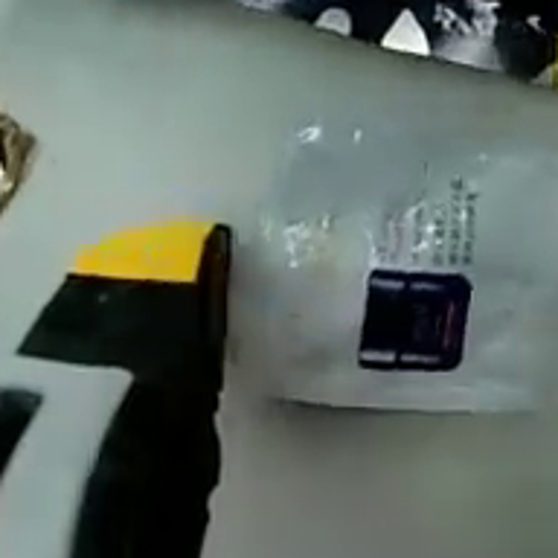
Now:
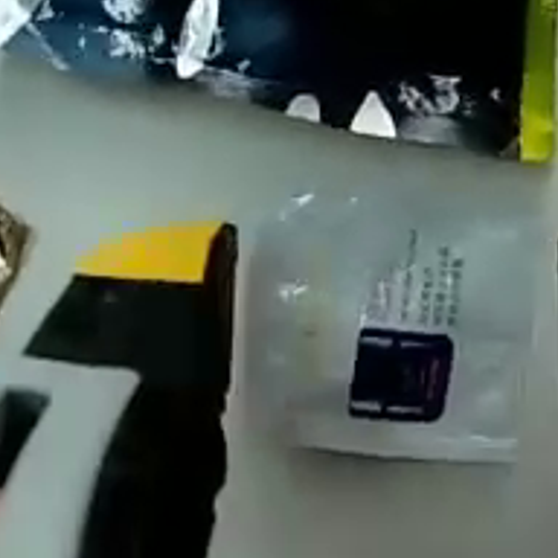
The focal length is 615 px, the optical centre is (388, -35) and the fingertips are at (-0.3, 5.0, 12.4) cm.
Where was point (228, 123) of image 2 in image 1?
[253, 36]
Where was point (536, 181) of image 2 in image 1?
out of view
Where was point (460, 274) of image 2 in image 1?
[475, 210]
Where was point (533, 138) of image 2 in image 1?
out of view
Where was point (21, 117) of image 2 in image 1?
[41, 25]
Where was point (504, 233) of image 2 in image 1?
[527, 165]
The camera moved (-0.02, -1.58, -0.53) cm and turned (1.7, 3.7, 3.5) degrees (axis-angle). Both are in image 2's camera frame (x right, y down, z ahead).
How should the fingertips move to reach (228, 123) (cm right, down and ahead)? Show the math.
Match in image 1: (253, 36)
Lens distortion: too large to triangulate
Depth by eye ≈ 14.6 cm
Right of the camera ≈ -4.0 cm
Down from the camera ≈ 3.9 cm
From the fingertips = (right, down, depth) - fingertips = (-4.0, 3.9, 14.6) - (-0.3, 5.0, 12.4) = (-3.7, -1.1, 2.2) cm
Between the fingers? no
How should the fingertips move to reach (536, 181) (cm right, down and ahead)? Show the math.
Match in image 1: out of view, so can't triangulate
Depth by eye ≈ 14.2 cm
Right of the camera ≈ 3.6 cm
Down from the camera ≈ 5.3 cm
From the fingertips = (right, down, depth) - fingertips = (3.6, 5.3, 14.2) - (-0.3, 5.0, 12.4) = (3.9, 0.3, 1.8) cm
Between the fingers? no
